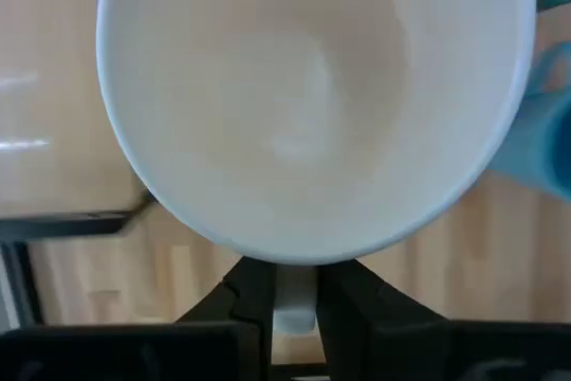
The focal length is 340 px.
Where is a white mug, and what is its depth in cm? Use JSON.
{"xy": [312, 112], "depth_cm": 9.9}
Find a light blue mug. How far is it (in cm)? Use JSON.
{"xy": [545, 157], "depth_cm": 23.8}
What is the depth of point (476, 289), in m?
0.36
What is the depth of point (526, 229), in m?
0.34
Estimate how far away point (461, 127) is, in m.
0.07
